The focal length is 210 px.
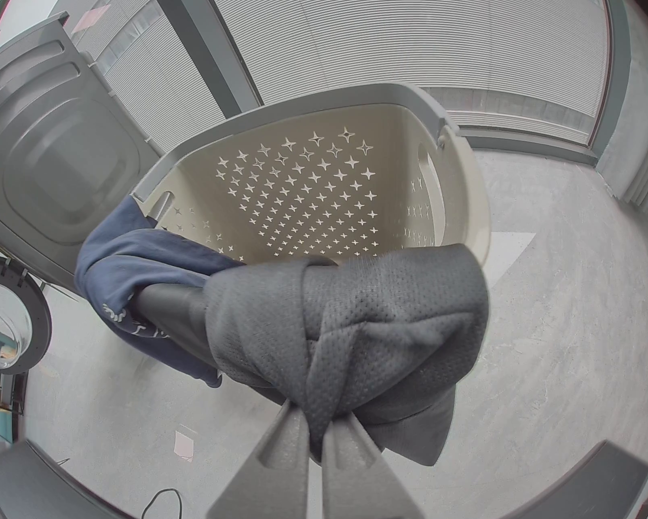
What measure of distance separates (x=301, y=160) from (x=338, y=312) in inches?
11.00

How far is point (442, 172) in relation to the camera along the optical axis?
0.403 feet

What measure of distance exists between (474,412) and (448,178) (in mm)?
394

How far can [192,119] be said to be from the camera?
671mm

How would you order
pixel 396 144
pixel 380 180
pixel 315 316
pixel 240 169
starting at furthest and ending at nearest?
pixel 240 169 > pixel 380 180 > pixel 396 144 > pixel 315 316

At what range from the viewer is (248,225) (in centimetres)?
42.8

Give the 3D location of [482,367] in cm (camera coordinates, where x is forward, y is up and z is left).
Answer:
(30.2, -19.0, -29.5)

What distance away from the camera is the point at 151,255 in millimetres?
197

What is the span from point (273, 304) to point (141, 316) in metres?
0.177

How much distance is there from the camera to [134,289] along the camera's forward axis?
0.140m

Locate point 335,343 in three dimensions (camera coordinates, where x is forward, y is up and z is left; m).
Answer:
(0.060, -0.025, -0.004)

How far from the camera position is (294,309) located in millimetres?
68

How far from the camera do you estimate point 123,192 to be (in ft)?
1.095

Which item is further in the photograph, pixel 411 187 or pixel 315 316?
pixel 411 187

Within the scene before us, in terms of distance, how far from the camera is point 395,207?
0.963ft

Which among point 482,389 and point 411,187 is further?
point 482,389

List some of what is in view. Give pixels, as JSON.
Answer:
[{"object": "thin cable", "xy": [180, 503]}]

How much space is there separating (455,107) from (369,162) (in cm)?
68.6
